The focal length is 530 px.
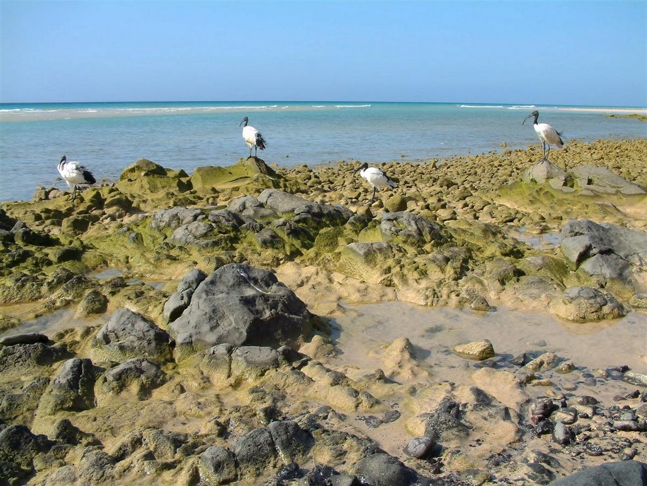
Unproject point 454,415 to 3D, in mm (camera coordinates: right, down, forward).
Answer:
(921, 1214, 3717)

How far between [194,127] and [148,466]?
3278cm

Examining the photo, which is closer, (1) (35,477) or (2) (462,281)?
(1) (35,477)

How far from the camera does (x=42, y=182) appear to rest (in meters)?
14.0

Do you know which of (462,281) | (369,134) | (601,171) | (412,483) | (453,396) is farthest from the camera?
(369,134)

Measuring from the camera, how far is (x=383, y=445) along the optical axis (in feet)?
11.6

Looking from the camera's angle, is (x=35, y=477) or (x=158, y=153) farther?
(x=158, y=153)

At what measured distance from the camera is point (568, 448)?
341 cm

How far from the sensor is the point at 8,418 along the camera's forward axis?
12.6ft

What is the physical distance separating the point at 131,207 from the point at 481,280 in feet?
22.2

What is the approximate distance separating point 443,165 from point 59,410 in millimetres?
14327

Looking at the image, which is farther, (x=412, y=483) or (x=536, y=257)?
(x=536, y=257)

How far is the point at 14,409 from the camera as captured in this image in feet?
12.8

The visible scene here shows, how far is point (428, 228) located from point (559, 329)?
2420 millimetres

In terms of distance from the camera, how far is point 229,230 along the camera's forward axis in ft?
24.8

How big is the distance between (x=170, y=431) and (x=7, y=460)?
979mm

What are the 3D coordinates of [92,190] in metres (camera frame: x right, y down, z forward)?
(-4.70, -1.06, 10.77)

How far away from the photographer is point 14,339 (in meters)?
4.68

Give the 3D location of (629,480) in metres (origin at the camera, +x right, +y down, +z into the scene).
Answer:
(1.61, 1.25, 2.79)

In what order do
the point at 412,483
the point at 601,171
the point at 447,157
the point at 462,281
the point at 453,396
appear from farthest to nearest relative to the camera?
the point at 447,157 → the point at 601,171 → the point at 462,281 → the point at 453,396 → the point at 412,483

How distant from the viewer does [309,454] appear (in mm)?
3395

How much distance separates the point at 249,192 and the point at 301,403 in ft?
24.0

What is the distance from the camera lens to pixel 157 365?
14.7 feet
